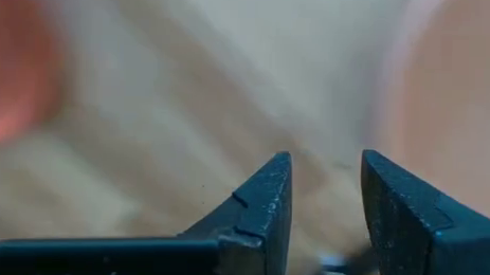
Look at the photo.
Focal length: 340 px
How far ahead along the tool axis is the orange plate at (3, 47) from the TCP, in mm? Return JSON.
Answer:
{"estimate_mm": 205}
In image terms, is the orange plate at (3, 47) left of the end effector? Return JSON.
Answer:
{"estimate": true}
